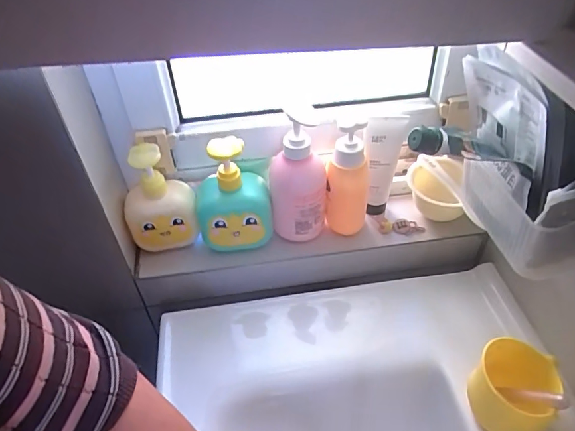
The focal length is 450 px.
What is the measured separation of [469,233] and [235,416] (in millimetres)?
425

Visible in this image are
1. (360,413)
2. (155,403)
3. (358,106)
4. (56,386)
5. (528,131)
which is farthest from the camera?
(358,106)

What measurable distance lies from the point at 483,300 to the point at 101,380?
1.822ft

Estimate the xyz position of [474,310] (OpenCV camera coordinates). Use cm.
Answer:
(27.8, 14.2, 66.0)

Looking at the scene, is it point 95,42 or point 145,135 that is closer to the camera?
point 95,42

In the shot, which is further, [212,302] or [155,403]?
[212,302]

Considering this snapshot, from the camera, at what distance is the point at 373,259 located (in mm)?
666

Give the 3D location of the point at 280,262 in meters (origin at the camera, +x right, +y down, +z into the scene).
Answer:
(-0.010, 0.069, 0.649)

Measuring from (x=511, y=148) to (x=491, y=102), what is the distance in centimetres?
5.4

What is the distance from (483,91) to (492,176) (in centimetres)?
8.9

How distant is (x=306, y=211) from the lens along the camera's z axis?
0.61 m

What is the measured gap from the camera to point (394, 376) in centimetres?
55.3

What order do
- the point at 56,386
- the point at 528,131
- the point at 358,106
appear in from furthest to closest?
the point at 358,106 → the point at 528,131 → the point at 56,386

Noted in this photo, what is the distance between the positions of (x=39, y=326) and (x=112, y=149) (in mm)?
379

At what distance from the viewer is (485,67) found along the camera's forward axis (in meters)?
0.44

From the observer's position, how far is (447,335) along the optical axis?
2.150 feet

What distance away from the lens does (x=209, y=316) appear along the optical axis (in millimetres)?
630

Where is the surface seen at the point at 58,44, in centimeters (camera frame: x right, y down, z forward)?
(-17.6, -13.1, 34.6)

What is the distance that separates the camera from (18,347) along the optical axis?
0.811 ft

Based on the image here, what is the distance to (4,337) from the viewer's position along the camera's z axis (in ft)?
0.78

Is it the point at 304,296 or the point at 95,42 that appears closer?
the point at 95,42

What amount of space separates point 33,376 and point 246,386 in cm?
38.2

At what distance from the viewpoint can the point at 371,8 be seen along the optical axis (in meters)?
0.41
